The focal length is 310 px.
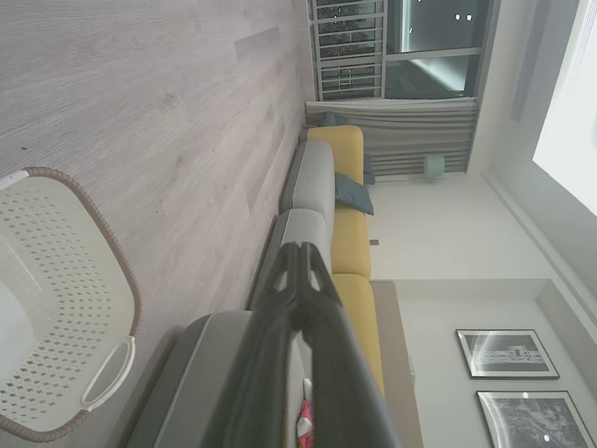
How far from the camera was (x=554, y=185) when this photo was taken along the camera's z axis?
10.401 ft

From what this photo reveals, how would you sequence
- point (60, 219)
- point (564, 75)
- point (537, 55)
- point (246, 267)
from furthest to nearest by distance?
point (537, 55) > point (564, 75) > point (246, 267) > point (60, 219)

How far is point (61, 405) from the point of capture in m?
0.40

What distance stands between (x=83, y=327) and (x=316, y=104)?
392.9 cm

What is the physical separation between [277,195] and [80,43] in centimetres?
168.0

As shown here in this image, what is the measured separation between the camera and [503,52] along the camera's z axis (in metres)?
3.51

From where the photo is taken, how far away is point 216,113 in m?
1.21

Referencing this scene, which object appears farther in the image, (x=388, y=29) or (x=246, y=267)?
(x=388, y=29)

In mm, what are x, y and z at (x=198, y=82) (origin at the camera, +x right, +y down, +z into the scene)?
(-354, -499, 1053)

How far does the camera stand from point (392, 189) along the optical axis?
420.7cm

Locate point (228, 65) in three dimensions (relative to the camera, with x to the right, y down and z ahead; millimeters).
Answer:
(-315, -707, 1329)

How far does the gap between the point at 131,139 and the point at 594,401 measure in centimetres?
328.1

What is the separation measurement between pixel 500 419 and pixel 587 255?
1.80 meters

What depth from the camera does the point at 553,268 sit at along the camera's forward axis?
110.08 inches

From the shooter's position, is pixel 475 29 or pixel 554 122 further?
pixel 475 29

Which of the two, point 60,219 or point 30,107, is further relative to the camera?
point 30,107

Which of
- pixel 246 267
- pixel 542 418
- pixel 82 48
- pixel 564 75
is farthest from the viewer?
pixel 564 75

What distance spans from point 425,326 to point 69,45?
9.744 ft

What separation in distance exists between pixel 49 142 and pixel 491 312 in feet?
10.93

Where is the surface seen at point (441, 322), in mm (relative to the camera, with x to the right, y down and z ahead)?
(1300, 898, 2765)

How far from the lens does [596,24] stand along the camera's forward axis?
263.3cm

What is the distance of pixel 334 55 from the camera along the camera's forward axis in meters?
3.94

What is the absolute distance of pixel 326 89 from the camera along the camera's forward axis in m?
4.20
